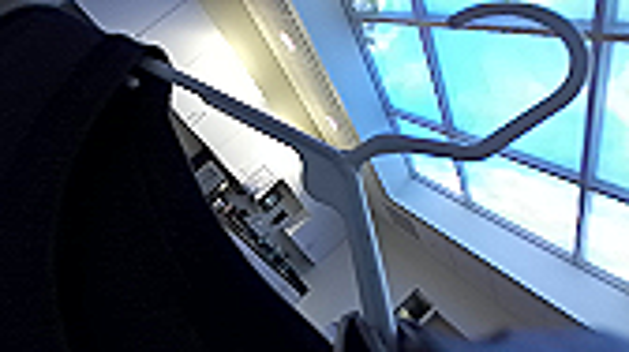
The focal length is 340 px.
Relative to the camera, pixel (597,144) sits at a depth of eight feet.
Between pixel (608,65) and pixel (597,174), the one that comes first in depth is pixel (608,65).
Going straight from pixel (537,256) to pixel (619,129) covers six feet.
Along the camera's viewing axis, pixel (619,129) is seven feet out.
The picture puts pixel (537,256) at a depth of eleven feet.
